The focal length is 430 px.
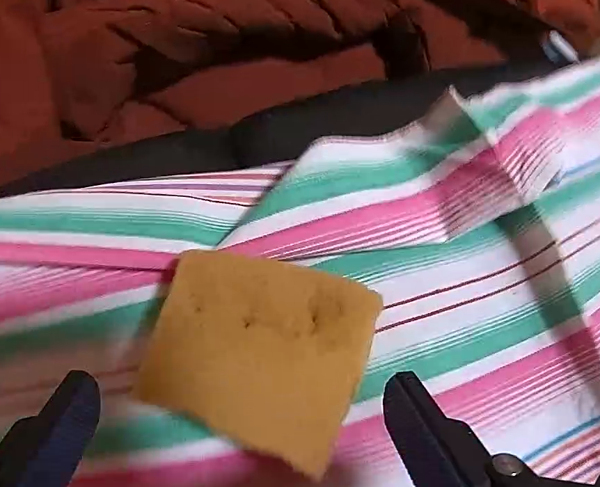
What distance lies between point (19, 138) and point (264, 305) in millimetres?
193

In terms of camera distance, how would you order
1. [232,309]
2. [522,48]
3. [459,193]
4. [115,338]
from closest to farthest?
[232,309] < [115,338] < [459,193] < [522,48]

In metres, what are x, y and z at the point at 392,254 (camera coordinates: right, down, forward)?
(0.037, 0.004, 0.169)

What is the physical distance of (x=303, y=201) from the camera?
0.159 metres

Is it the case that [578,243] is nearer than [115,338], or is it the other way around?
[115,338]

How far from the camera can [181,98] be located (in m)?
0.263

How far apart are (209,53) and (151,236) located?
14.0 cm

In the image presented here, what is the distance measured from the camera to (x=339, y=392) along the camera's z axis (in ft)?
0.390

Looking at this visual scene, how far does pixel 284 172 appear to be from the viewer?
0.578 ft

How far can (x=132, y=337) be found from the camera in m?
0.149

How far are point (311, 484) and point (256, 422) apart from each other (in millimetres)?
40

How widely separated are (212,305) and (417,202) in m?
0.097

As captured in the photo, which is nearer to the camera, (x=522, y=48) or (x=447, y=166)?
(x=447, y=166)

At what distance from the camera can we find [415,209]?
0.174 m

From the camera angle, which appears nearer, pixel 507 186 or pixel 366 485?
pixel 366 485

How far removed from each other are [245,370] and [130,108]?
8.23 inches

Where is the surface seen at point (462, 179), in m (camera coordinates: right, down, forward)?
(0.069, -0.027, 0.171)

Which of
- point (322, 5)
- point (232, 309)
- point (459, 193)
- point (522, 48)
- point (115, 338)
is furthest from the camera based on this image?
point (522, 48)

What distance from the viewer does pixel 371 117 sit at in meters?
0.210

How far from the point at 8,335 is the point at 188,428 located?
0.087 metres

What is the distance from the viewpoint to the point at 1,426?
12.8 centimetres

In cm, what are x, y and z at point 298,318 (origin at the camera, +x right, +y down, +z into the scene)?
(0.0, 2.2, 12.6)

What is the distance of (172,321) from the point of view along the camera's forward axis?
0.126 metres
